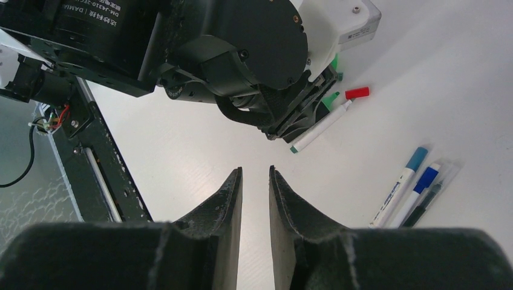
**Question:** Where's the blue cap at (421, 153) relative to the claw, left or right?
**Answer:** right

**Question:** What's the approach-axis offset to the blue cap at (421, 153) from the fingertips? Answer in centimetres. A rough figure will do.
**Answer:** 11 centimetres

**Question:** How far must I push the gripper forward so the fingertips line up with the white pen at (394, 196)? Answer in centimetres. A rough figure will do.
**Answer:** 7 centimetres

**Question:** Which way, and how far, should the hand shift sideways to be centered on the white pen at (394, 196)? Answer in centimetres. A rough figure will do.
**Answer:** right 16 centimetres

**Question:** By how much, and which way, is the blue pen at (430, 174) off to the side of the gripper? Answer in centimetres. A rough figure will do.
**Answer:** right 20 centimetres

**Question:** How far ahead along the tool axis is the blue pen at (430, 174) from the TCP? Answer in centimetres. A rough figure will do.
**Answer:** 8 centimetres

